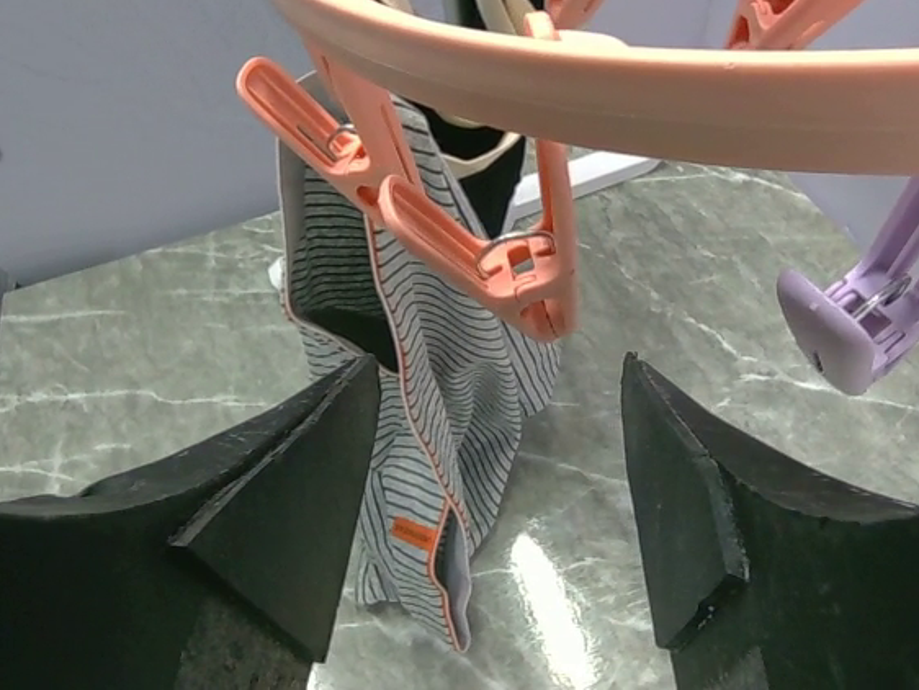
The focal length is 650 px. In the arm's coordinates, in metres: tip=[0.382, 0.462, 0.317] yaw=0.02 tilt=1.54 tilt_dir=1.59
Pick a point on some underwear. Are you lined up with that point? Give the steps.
Underwear: pixel (427, 398)
Spot straight below the gripper: (530, 634)
Error right in the image ≈ -0.041 m
Error up in the image ≈ 0.062 m
Image right, in the arm's axes = (cos(yaw), sin(yaw)) = (cos(0.02), sin(0.02)) = (1.000, 0.020)
Image up, in the arm's axes = (-sin(yaw), cos(yaw)) = (-0.020, 1.000)
Move = error right × image right + error up × image up = -0.041 × (1.000, 0.020) + 0.062 × (-0.020, 1.000) = (-0.042, 0.061) m
New position = tip + move = (0.382, 0.462) + (-0.042, 0.061) = (0.340, 0.523) m
Length of the move = √((-0.042)² + 0.061²) = 0.074 m
Lined up (within 0.02 m)? 0.074 ≥ 0.02, so no
